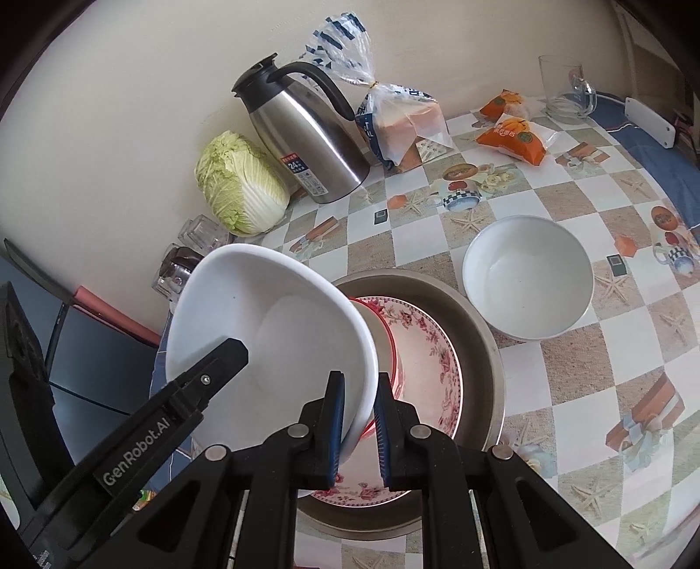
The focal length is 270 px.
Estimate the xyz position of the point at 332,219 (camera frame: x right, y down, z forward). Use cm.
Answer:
(-3.6, -14.6, 42.1)

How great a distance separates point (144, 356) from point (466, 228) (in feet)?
5.376

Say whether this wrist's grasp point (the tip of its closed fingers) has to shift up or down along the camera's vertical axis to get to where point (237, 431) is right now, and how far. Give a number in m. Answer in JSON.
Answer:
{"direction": "down", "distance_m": 0.036}

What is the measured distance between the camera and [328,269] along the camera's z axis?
0.372 meters

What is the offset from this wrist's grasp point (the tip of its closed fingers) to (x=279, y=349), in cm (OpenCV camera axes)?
(-4.3, -1.4, 1.7)

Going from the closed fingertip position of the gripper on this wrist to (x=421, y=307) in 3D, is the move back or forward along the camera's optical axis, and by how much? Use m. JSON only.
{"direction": "forward", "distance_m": 0.092}

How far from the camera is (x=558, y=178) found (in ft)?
0.797

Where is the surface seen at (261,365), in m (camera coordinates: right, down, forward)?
(-0.057, 0.034, 0.154)

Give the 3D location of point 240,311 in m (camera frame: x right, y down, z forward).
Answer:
(-0.064, 0.002, 0.142)

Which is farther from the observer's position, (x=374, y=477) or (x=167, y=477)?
(x=167, y=477)

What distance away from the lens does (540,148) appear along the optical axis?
0.249 metres

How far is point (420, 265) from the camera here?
0.299 metres

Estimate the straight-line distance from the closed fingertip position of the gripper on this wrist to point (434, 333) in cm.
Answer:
9.6

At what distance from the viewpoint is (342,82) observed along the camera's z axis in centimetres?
28.5

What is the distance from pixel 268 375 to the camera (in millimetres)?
153

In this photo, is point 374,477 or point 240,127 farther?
point 240,127

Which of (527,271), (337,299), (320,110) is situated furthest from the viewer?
(320,110)

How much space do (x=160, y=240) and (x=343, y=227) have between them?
27.59 inches

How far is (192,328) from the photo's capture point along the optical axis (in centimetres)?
12.6

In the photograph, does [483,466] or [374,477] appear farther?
[374,477]

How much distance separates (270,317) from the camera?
14.5cm

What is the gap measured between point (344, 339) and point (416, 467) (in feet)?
0.219

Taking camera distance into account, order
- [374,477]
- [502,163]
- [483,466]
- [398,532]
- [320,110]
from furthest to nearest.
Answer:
[320,110] > [502,163] > [374,477] > [398,532] > [483,466]

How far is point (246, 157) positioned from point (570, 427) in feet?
1.818

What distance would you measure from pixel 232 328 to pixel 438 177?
1.127ft

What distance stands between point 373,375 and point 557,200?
31.2 cm

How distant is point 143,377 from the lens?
44.42 inches
